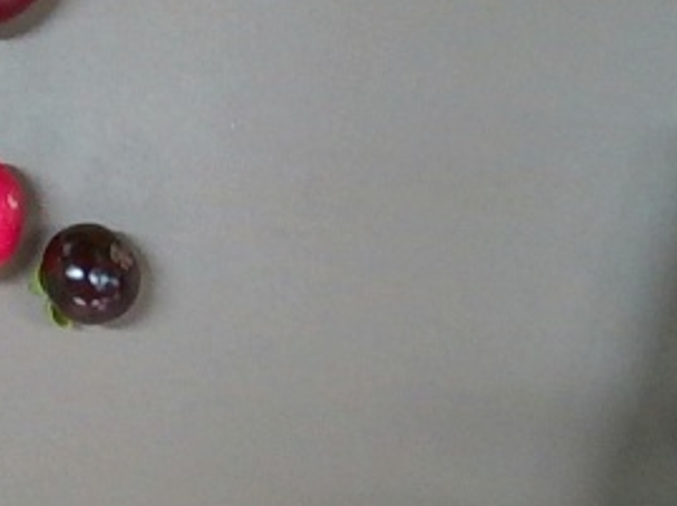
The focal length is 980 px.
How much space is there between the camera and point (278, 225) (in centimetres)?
61.0

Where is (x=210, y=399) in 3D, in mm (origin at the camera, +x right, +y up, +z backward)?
(-82, -93, -609)

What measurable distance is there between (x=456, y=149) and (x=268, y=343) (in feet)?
0.543

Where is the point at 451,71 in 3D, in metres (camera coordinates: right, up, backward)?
(0.066, 0.108, -0.615)

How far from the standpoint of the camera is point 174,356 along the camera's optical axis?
607 mm

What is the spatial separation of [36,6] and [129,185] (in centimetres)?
12.4

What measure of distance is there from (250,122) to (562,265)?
21.1cm

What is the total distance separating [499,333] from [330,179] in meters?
0.141

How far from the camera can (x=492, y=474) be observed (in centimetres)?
61.8

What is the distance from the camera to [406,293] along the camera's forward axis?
0.614 metres

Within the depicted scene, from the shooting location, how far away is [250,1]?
60.9 centimetres

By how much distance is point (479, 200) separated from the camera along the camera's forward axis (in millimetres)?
616

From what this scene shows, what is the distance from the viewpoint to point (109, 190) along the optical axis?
0.605 meters

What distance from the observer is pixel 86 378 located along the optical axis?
604 mm

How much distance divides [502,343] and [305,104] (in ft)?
0.626

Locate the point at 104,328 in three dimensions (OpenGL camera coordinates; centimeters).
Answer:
(-14.9, -4.8, -60.5)

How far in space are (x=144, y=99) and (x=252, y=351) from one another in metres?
0.170

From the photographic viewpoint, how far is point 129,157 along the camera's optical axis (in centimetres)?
60.5
